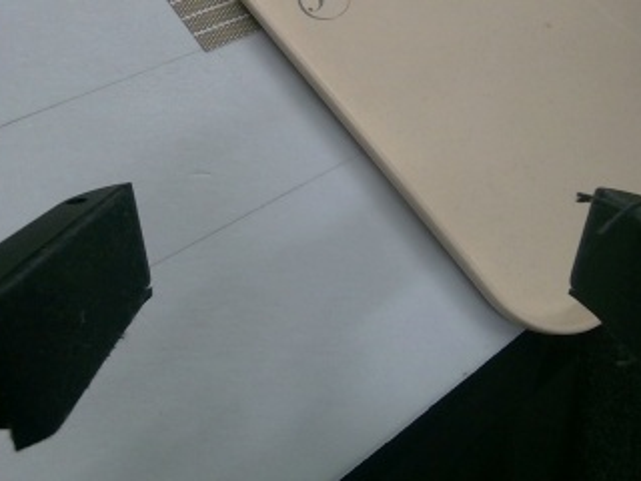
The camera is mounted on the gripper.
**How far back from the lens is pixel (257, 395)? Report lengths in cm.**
Estimated at 16.0 cm.

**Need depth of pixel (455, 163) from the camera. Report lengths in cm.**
Estimated at 20.8 cm.

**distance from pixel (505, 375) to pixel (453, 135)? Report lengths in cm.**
That's roughly 11.5 cm.

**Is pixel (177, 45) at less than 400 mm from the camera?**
Yes.

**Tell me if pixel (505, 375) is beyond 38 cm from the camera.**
No.

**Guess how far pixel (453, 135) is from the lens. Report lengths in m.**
Approximately 0.215 m.

